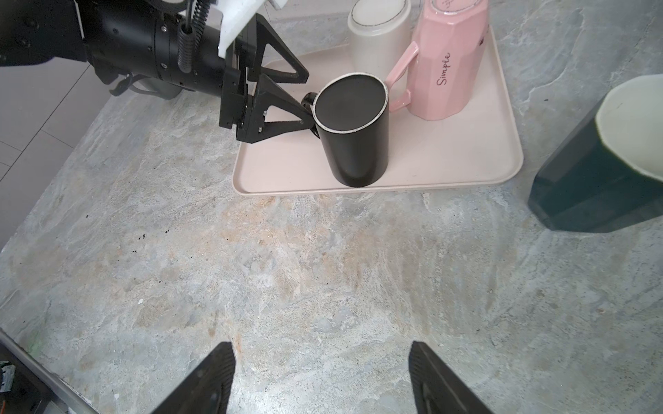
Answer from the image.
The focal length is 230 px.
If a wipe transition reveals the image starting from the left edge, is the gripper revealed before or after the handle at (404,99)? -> before
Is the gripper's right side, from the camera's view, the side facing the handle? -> yes
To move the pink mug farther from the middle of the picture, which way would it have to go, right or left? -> right
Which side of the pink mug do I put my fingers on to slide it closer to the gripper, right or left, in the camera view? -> right
